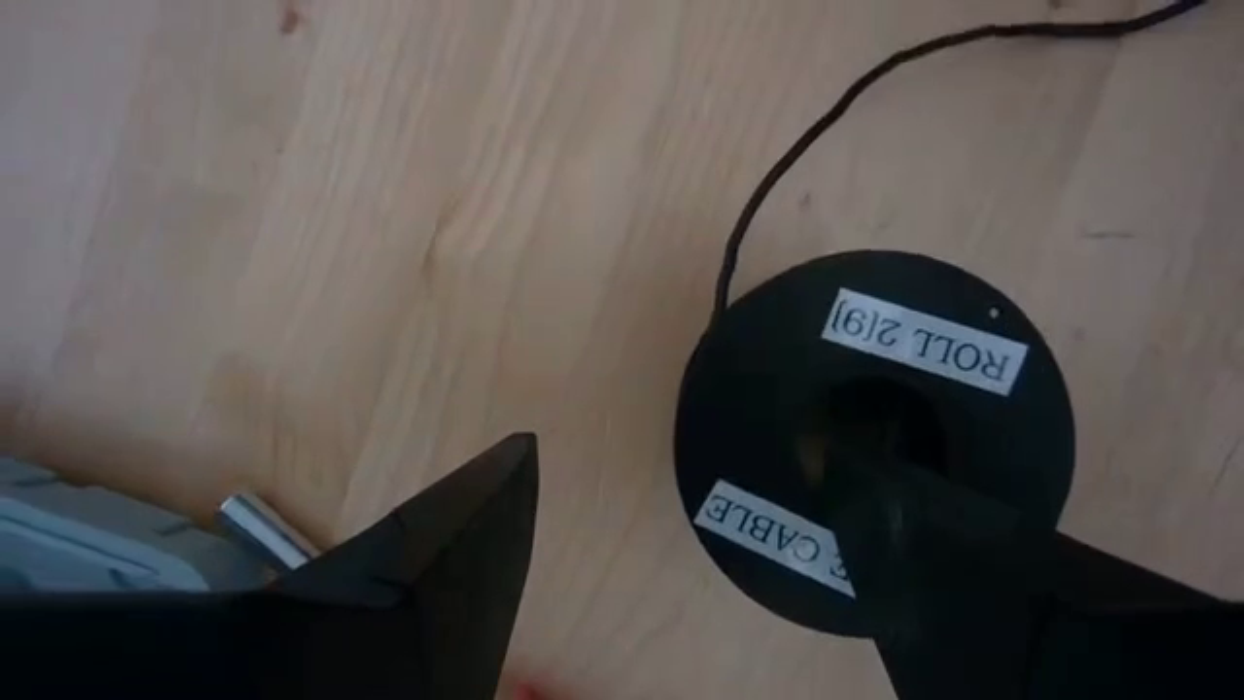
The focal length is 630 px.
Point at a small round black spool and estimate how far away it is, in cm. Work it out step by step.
Pixel: (788, 391)
Endpoints: (683, 388), (1066, 388)
Apparent size = 1066 - 683 = 383 px
True size ≈ 6.0 cm
Depth = focal length · true size / apparent size = 630 · 6.0 / 383 = 9.9 cm
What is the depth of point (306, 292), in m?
0.153
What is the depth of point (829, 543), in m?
0.100
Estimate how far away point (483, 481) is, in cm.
8.5
